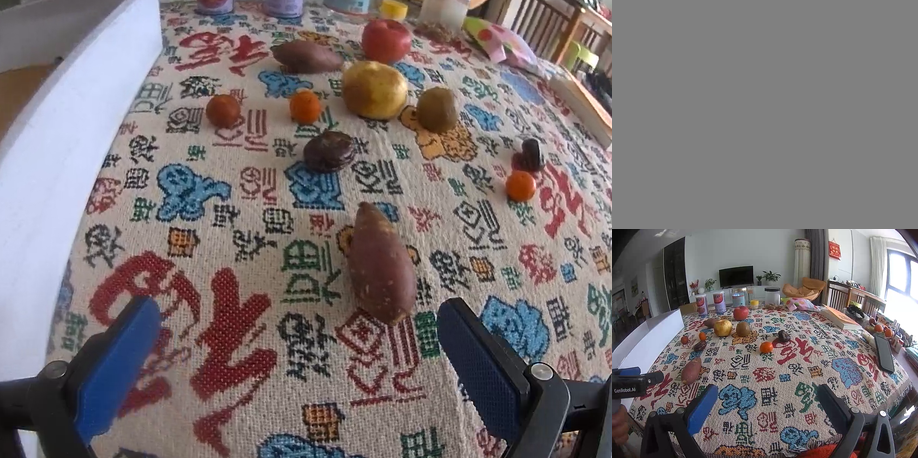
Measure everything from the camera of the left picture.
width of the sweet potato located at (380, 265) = 0.04m
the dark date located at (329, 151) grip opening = 0.04m
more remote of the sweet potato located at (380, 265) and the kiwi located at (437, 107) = The kiwi
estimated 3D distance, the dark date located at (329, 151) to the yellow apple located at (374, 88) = 0.09m
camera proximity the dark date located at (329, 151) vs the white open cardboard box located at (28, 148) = The white open cardboard box
